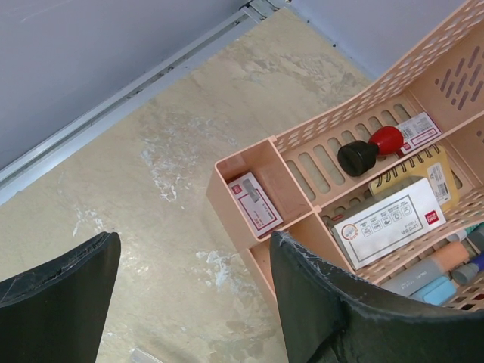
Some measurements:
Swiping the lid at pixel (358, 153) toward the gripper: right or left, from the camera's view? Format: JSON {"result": "left"}
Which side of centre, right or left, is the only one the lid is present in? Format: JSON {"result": "right"}
